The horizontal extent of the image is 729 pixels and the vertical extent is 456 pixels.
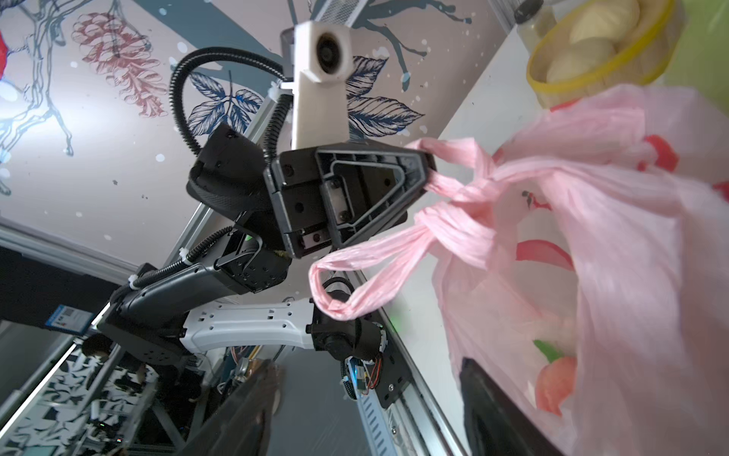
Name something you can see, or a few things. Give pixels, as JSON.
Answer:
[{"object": "peach", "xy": [552, 388]}]

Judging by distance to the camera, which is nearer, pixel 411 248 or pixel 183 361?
pixel 411 248

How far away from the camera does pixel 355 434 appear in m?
0.433

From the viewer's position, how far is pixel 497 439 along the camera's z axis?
0.070 meters

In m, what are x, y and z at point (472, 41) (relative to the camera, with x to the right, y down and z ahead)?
(0.283, -0.455, 0.678)

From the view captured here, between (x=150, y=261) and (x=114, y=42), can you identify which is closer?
(x=114, y=42)

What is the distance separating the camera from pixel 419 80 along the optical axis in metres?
0.669

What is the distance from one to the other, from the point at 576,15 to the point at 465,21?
321 millimetres

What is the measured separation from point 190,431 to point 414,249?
153.68 inches

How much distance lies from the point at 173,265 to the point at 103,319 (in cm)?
10.6

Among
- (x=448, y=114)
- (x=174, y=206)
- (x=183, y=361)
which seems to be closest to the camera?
(x=183, y=361)

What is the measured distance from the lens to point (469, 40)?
0.675m

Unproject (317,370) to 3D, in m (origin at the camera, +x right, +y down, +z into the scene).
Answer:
(-0.112, 0.314, 0.594)

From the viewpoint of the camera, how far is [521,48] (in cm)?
57.1

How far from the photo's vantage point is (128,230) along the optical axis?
1.859 feet

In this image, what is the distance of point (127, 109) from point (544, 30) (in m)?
0.789

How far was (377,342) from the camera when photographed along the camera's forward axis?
461mm

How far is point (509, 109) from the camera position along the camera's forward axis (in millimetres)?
514
